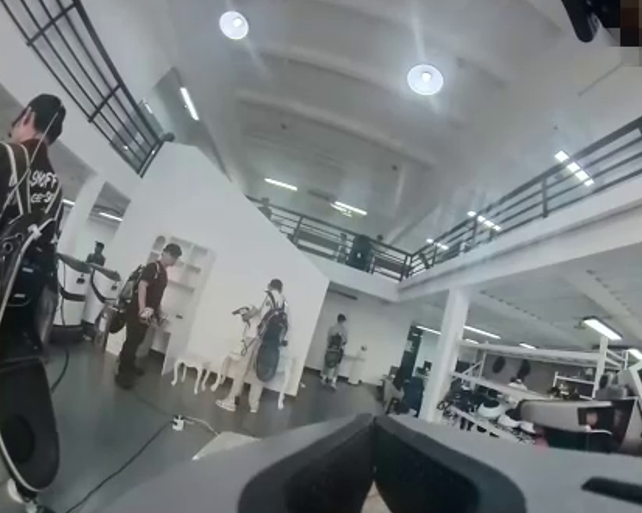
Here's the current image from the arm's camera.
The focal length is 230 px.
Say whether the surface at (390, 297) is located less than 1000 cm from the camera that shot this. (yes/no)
yes
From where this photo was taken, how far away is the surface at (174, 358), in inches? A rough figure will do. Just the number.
121
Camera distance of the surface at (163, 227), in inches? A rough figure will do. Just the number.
148
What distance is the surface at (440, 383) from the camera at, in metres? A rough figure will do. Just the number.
2.59
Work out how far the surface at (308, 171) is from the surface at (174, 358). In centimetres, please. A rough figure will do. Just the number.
643
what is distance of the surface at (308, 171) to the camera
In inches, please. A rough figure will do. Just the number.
303
